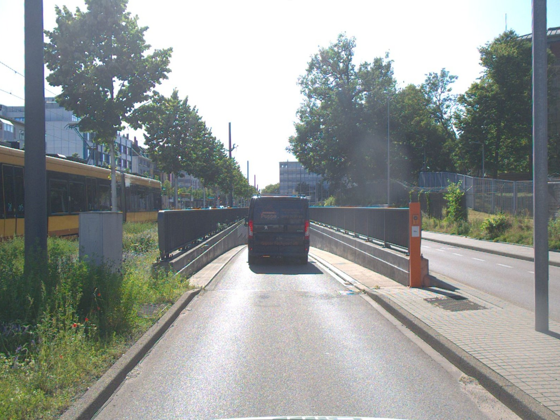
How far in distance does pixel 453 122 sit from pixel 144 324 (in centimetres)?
5790

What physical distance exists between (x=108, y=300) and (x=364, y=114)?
6747 cm

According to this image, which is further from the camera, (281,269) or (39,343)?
(281,269)

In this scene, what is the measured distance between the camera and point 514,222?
25.2 metres

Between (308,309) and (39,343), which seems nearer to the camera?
(39,343)

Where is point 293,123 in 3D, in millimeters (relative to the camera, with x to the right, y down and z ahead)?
(1849, -11632, 79519)

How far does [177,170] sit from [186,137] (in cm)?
131

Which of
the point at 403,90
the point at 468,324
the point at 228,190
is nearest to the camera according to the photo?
the point at 468,324

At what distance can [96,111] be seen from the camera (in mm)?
12762

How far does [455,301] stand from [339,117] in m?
60.1

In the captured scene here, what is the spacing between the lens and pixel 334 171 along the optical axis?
68.7 meters

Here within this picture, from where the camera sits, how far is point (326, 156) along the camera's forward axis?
71821mm

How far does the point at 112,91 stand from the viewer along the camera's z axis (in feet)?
43.3

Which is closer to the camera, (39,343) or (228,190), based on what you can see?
(39,343)

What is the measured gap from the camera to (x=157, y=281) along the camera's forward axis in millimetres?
9511

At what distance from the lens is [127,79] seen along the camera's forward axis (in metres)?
13.6

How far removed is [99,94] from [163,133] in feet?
31.1

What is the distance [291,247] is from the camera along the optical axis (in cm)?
1781

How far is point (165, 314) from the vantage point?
8.12 m

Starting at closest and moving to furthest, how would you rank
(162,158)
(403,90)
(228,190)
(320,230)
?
(162,158)
(320,230)
(228,190)
(403,90)

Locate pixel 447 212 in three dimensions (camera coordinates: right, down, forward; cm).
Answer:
(1060, 19, 3557)

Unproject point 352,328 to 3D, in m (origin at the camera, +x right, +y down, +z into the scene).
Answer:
(1.01, 1.56, 7.80)

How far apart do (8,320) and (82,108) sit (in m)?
7.54
